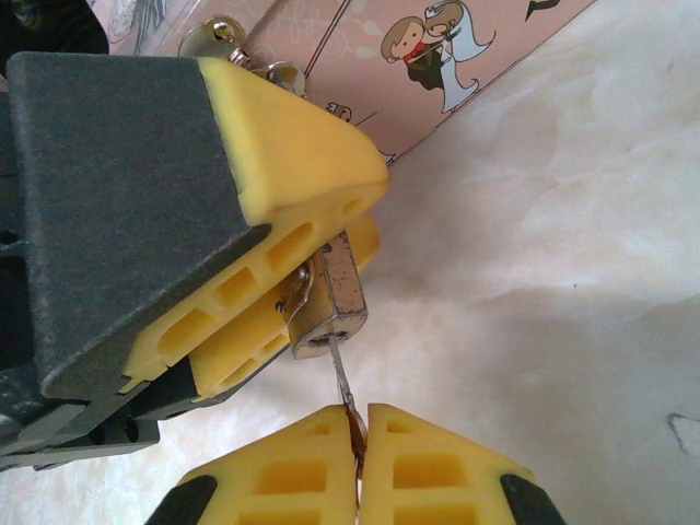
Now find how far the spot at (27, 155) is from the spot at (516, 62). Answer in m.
Approximately 0.135 m
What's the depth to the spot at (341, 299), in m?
Approximately 0.090 m
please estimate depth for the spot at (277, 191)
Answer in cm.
Approximately 7.0 cm
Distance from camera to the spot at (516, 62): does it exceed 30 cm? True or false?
False
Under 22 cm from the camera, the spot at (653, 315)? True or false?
True
